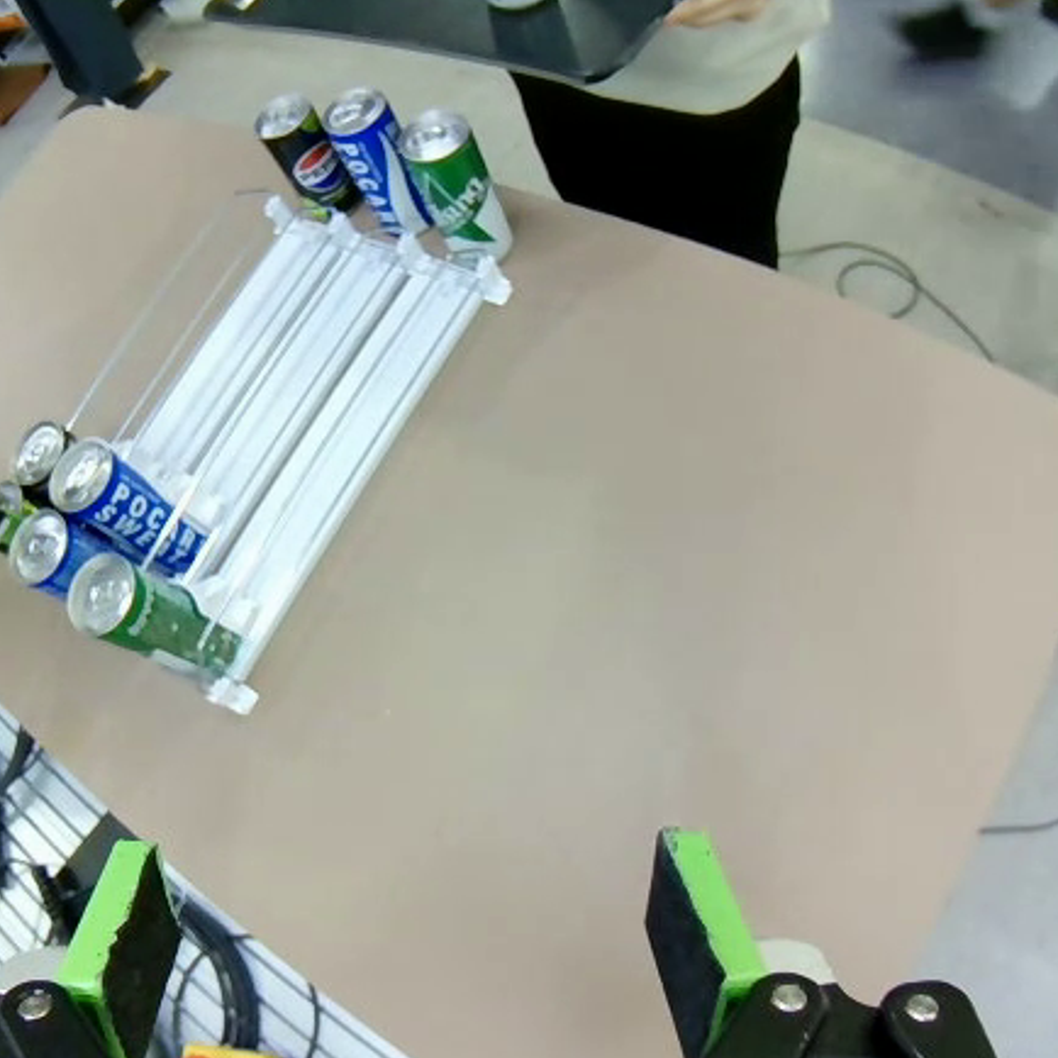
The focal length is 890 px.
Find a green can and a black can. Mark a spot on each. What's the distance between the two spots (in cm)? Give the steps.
Green can: at (127, 608), depth ~ 50.8 cm
Black can: at (291, 132), depth ~ 64.2 cm
Difference in the image plane ~ 37.9 cm
Depth difference = 64.2 - 50.8 = 13.4 cm
Distance = sqrt(difference in the image plane**2 + depth difference**2) = sqrt(37.9**2 + 13.4**2) = 40.2 cm
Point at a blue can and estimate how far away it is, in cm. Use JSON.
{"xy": [52, 547], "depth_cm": 54.1}
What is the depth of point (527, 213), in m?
0.678
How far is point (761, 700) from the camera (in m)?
0.514
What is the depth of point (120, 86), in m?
2.293
